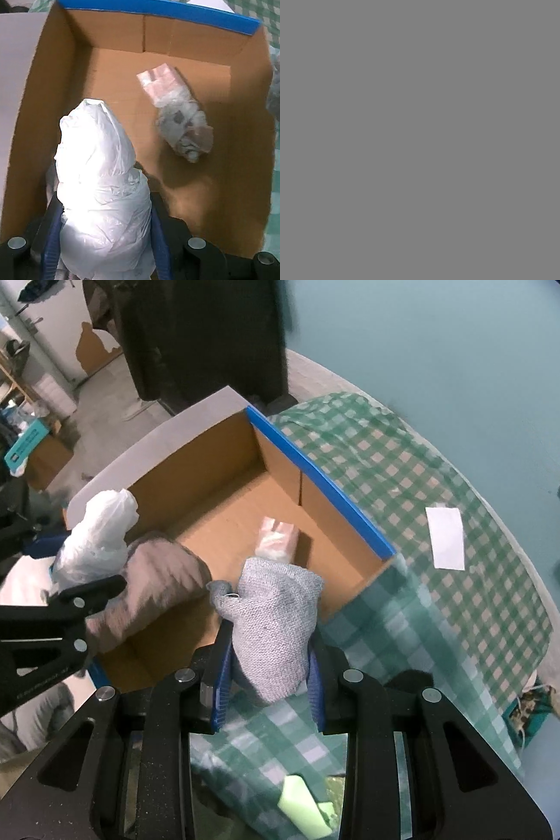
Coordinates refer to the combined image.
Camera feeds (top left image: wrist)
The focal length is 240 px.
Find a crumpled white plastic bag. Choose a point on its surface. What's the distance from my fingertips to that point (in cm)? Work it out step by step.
Where the fingertips would meet: at (104, 197), depth: about 13.1 cm
Crumpled white plastic bag: at (102, 185), depth: about 9.5 cm
Forward = object depth - fingertip depth = 9.5 - 13.1 = -3.6 cm
Right of the fingertips: about -0.1 cm
Down from the fingertips: about -1.5 cm
Straight-line distance = sqrt(forward^2 + right^2 + down^2) = sqrt((-3.6)^2 + (-0.1)^2 + (-1.5)^2) = 3.9 cm
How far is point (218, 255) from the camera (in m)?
0.069
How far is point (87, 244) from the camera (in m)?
0.089
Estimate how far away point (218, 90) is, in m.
0.292
